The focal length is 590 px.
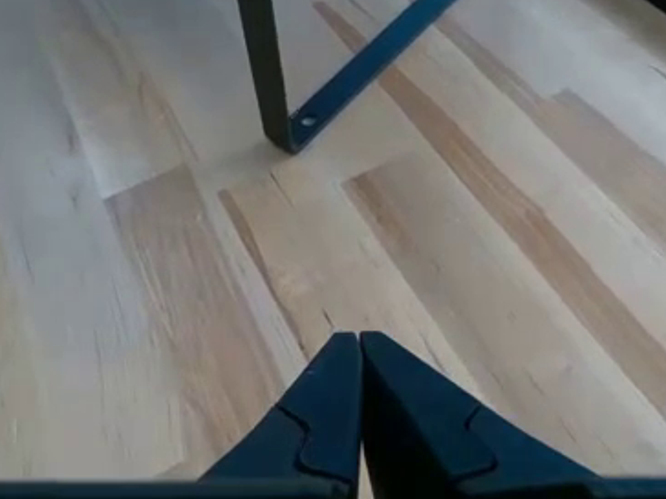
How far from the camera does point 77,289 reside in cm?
22.8

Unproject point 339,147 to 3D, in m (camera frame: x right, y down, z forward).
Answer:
(0.002, -0.044, 0.259)

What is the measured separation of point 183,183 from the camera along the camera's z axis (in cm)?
25.3

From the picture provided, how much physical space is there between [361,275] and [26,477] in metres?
0.134

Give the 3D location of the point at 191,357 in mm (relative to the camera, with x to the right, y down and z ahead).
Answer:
(-51, 39, 210)

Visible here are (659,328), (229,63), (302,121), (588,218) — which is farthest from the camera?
(229,63)

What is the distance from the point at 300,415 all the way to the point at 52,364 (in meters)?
0.172

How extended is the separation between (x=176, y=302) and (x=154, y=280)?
0.014 m

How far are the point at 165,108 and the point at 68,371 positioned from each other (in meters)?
0.131

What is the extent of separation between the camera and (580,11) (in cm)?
29.7

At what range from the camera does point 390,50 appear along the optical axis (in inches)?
11.36

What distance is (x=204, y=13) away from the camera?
0.315 meters

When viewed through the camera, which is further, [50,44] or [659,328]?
[50,44]

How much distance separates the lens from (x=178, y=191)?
0.822ft

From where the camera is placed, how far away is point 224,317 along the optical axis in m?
0.218

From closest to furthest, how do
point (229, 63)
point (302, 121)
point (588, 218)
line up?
point (588, 218) < point (302, 121) < point (229, 63)

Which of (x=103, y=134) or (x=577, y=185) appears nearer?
(x=577, y=185)

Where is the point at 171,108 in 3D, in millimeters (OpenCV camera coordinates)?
(-77, -66, 277)

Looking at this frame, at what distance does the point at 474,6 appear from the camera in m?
0.304

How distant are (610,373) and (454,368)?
0.166ft

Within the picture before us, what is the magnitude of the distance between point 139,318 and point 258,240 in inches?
2.14

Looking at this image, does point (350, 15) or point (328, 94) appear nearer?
point (328, 94)

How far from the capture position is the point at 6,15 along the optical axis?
32.5 centimetres
